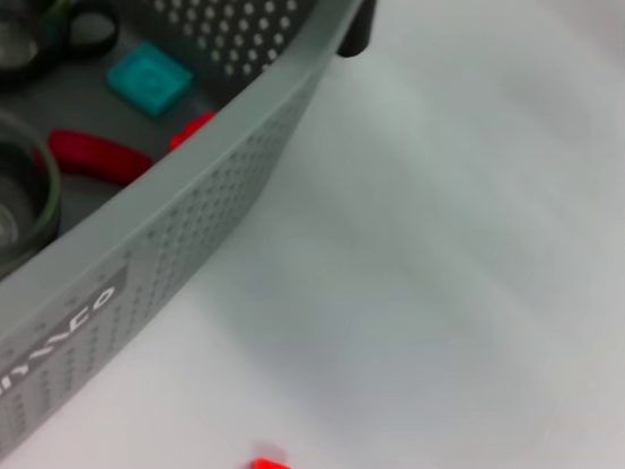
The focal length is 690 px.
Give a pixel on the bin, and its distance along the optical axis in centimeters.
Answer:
[251, 182], 28.8 centimeters

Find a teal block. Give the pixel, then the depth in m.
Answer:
[150,79], 0.356 m

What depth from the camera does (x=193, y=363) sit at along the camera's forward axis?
30.9 cm

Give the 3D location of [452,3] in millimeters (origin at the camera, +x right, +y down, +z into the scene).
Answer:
(99, -163, 487)

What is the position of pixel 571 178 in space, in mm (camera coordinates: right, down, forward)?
(165, -36, 443)

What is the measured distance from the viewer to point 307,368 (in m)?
0.326

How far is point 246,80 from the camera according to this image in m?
0.342

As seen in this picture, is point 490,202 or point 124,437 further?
point 490,202

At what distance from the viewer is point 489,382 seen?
1.161ft

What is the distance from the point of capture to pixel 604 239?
427mm

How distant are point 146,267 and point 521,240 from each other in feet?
0.830

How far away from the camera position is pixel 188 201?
0.703 feet

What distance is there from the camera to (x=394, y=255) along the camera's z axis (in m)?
0.371

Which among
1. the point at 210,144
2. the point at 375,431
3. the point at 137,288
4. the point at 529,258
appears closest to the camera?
the point at 210,144

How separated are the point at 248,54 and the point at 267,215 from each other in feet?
0.268

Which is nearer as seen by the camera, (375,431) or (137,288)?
(137,288)

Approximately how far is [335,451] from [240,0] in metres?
0.211

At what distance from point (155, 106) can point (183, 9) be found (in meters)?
0.050

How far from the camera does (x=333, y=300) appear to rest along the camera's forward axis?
34.7 centimetres
